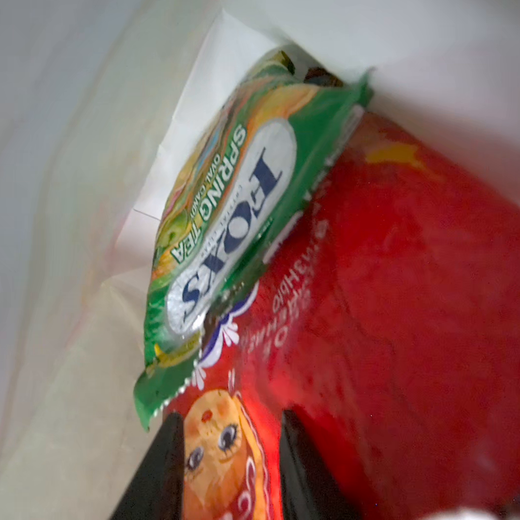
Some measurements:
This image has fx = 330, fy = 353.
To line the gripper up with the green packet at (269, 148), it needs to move 1.8cm right.
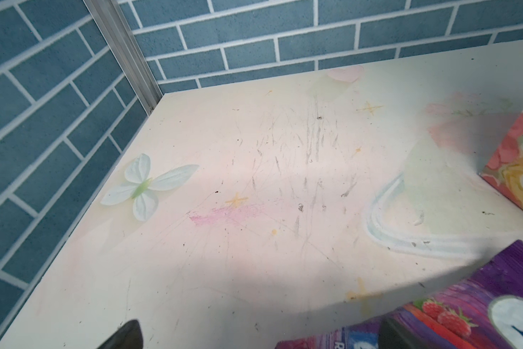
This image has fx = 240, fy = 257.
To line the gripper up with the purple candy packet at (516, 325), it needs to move 13.7cm right.
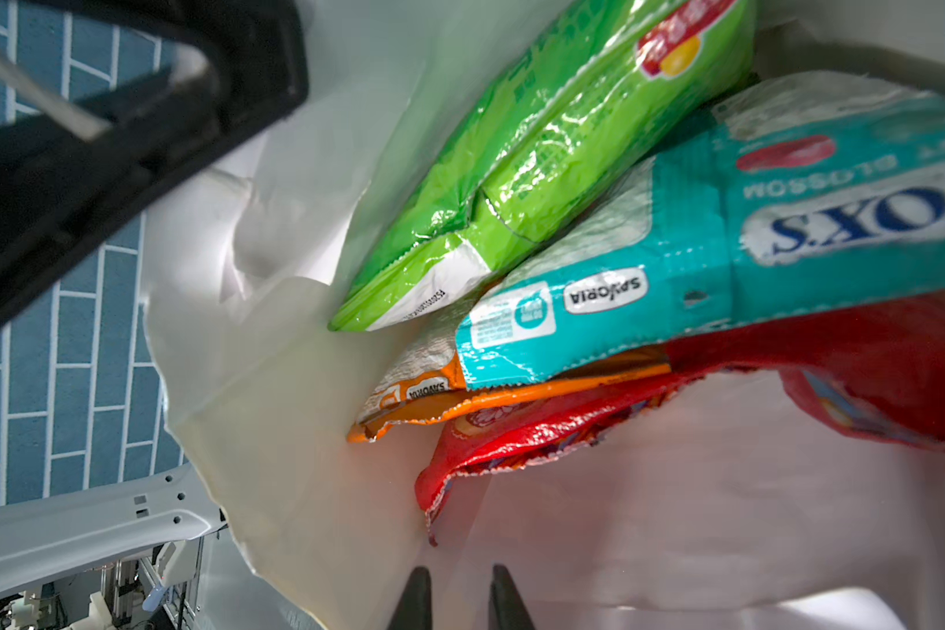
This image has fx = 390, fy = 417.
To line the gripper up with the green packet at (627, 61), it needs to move 4.0cm right.
